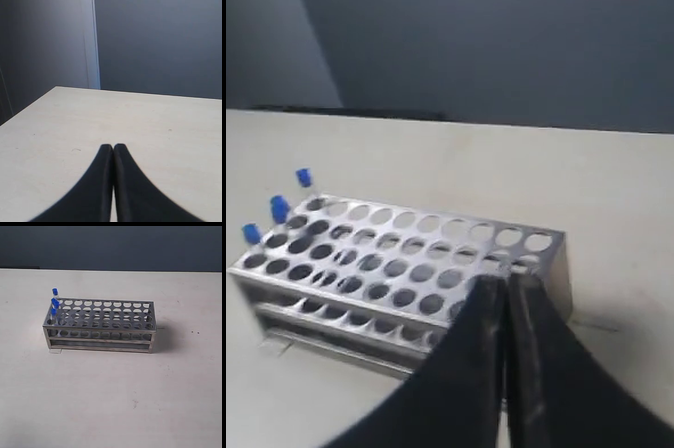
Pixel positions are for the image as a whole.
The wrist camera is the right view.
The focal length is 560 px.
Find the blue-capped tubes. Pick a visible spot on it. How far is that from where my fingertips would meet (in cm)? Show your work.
Where the fingertips would meet: pixel (506, 313), depth: about 12.0 cm
Blue-capped tubes: pixel (281, 210), depth: about 50.5 cm
Ahead = object depth - fingertip depth = 50.5 - 12.0 = 38.5 cm
Right of the fingertips: about -20.3 cm
Down from the fingertips: about 0.9 cm
Distance = sqrt(ahead^2 + right^2 + down^2) = sqrt(38.5^2 + (-20.3)^2 + 0.9^2) = 43.5 cm
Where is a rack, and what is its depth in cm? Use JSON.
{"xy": [363, 262], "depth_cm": 46.1}
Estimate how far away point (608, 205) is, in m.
0.591
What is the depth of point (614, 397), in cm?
7.4
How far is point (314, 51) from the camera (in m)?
1.294
